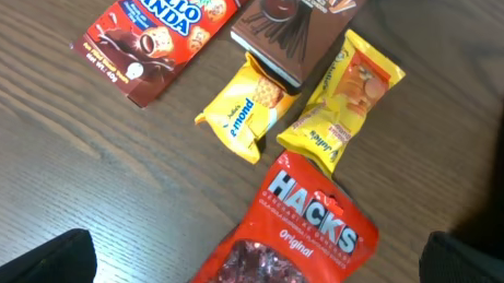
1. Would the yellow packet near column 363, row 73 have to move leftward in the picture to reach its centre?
yes
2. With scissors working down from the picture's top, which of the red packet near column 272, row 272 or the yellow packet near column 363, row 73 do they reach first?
the yellow packet
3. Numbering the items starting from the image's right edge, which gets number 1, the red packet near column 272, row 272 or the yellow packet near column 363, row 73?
the yellow packet
